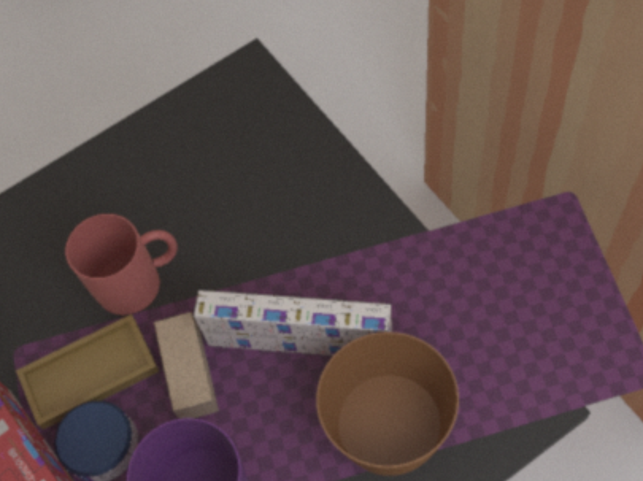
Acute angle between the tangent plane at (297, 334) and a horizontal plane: 90 deg
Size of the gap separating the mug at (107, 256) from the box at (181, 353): 4.2 cm
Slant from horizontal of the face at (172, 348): 0 deg
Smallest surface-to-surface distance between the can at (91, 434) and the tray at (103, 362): 0.7 cm
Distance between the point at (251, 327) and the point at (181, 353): 8.7 cm
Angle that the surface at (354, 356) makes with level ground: 81 deg
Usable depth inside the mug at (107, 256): 9.7 cm
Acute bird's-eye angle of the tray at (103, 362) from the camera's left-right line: 27 deg
